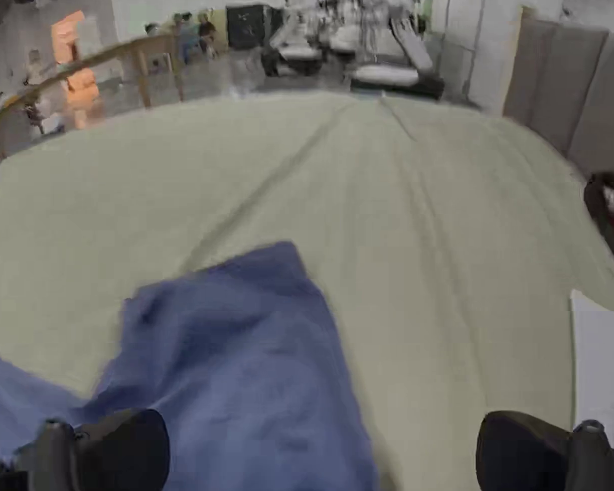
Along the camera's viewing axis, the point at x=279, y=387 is 0.16 meters out.
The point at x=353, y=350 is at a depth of 0.18 meters.
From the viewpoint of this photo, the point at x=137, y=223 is 0.30 meters away.
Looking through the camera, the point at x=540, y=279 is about 0.22 meters away.
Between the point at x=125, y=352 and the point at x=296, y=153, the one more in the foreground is the point at x=125, y=352.
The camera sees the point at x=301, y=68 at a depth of 3.00 meters.
